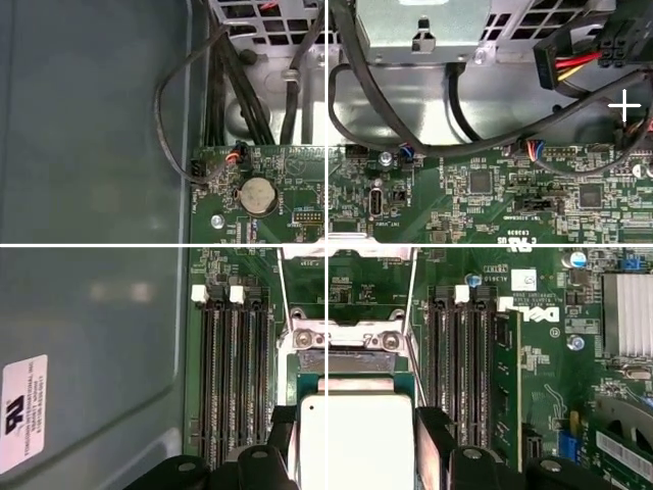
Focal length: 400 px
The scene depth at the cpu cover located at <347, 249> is 22.4 cm.
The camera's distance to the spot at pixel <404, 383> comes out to 15.1 cm.
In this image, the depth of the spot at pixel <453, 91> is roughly 22.9 cm.
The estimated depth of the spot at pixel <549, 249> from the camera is 21.6 cm.
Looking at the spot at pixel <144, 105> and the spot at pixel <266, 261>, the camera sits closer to the spot at pixel <144, 105>.
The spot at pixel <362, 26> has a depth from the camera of 14.6 cm.
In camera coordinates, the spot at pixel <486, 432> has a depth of 21.0 cm.
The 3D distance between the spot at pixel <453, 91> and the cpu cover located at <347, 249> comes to 10.9 cm.
